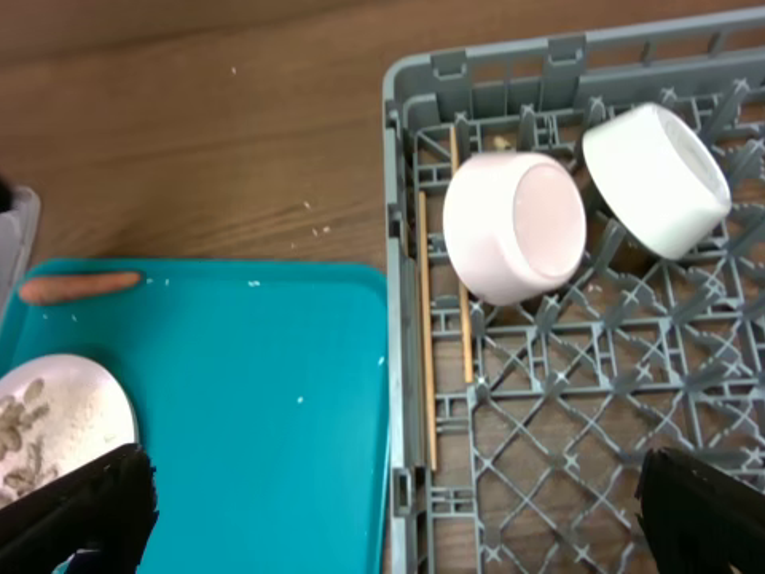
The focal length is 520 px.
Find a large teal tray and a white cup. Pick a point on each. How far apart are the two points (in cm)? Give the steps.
Large teal tray: pixel (247, 364), depth: about 47.6 cm
White cup: pixel (513, 201), depth: about 34.5 cm
Offset across the image: about 25.1 cm
Depth offset = 47.6 - 34.5 = 13.1 cm
Distance = sqrt(offset across the image^2 + depth offset^2) = sqrt(25.1^2 + 13.1^2) = 28.3 cm
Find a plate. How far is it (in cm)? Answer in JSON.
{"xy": [88, 423], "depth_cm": 47.7}
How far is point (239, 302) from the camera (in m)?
0.498
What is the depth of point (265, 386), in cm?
46.6
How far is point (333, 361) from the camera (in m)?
0.462
